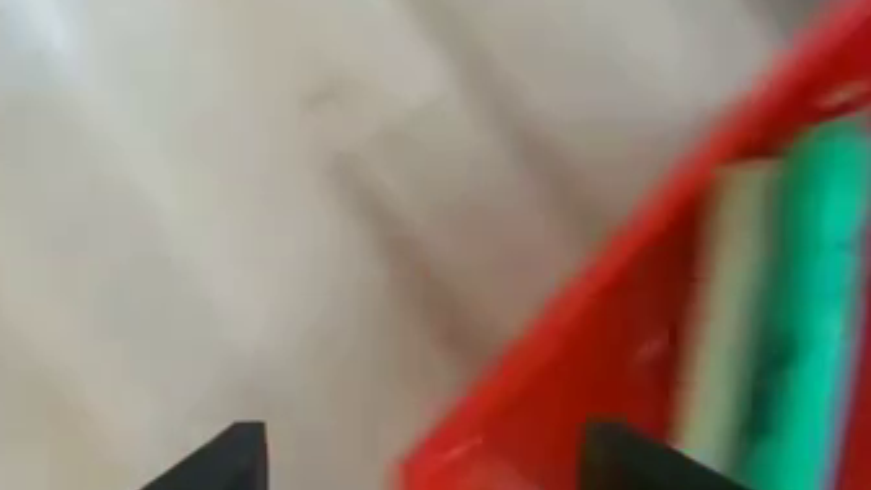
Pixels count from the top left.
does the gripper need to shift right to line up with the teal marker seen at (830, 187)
Yep

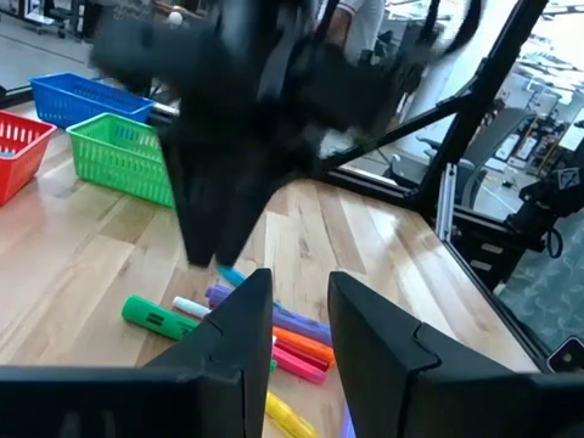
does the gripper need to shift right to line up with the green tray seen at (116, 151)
Nope

